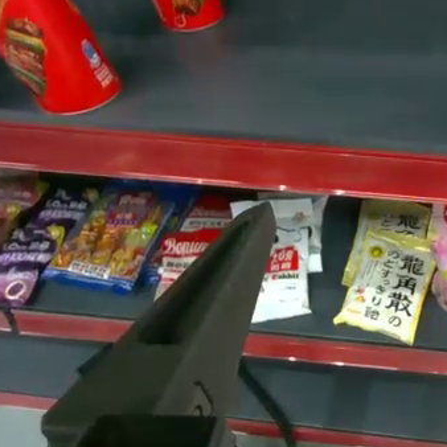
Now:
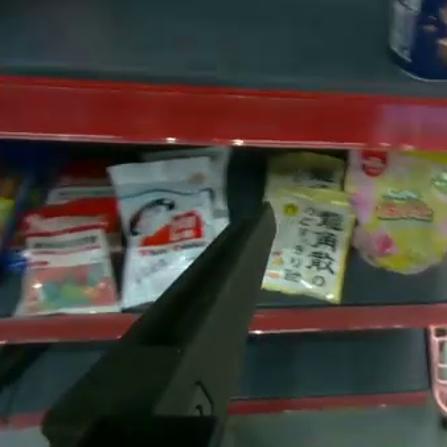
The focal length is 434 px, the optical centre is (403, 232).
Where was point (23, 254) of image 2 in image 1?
[158, 270]
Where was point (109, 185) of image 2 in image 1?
[229, 218]
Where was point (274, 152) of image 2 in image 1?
[365, 198]
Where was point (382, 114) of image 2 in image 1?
out of view
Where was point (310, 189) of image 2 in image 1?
[396, 234]
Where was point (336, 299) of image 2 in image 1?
[410, 340]
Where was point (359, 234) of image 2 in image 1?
[437, 280]
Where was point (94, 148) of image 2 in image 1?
[221, 186]
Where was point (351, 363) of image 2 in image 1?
[421, 408]
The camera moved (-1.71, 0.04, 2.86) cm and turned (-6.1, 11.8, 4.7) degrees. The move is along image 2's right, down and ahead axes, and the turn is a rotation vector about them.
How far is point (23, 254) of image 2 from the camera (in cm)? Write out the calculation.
In image 1: (158, 270)
Lens distortion: small
Corrected for the turn = (158, 270) rotated by (6.1, -11.8, -4.7) degrees = (28, 253)
Shift in x = 28 − 23 = 5 px, too small to triangulate
Depth ≈ 62.4 cm
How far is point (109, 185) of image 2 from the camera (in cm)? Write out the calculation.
In image 1: (229, 218)
Lens distortion: small
Corrected for the turn = (229, 218) rotated by (6.1, -11.8, -4.7) degrees = (109, 187)
Shift in y = 187 − 185 = 2 px, too small to triangulate
Depth ≈ 67.6 cm
